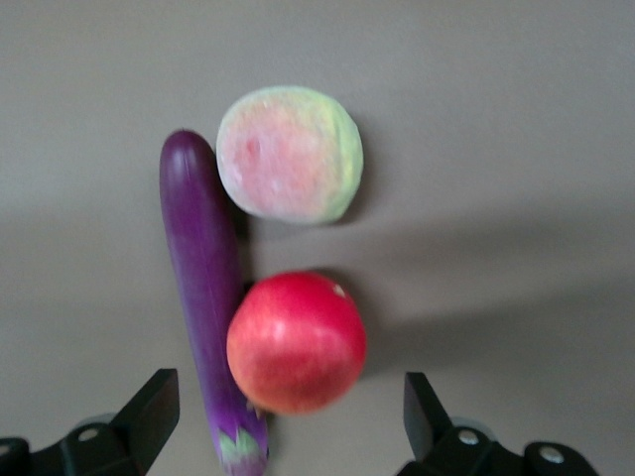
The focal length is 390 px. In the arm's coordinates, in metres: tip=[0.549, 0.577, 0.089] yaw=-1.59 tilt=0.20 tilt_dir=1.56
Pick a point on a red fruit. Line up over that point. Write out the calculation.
Red fruit: pixel (296, 342)
Where the gripper would land: (303, 362)
Gap right in the picture ≈ -0.003 m
Gap up in the picture ≈ 0.010 m
Picture right, in the arm's axes = (cos(yaw), sin(yaw)) = (cos(-1.59), sin(-1.59)) = (-0.019, -1.000)
Picture up, in the arm's axes = (-sin(yaw), cos(yaw)) = (1.000, -0.019)
Move = gap right × picture right + gap up × picture up = -0.003 × (-0.019, -1.000) + 0.010 × (1.000, -0.019) = (0.010, 0.003) m
Target = tip + move = (0.549, 0.577) + (0.010, 0.003) = (0.559, 0.580) m
Distance to move = √(0.010² + 0.003²) = 0.010 m
Lined up before the move (within 0.02 m)? 0.010 < 0.02, so yes
